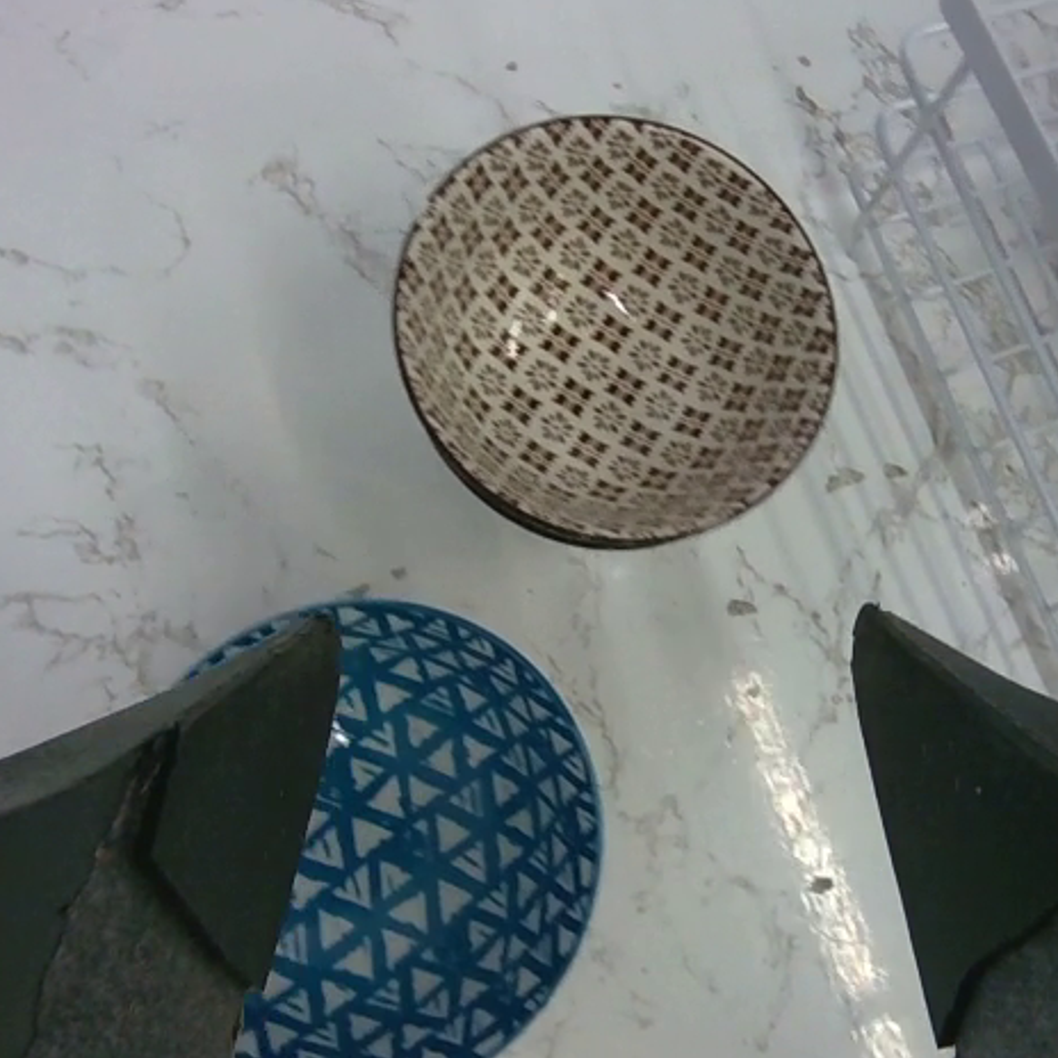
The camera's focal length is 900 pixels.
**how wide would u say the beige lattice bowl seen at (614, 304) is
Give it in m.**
About 0.12 metres.

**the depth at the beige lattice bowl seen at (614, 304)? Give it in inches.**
About 11 inches.

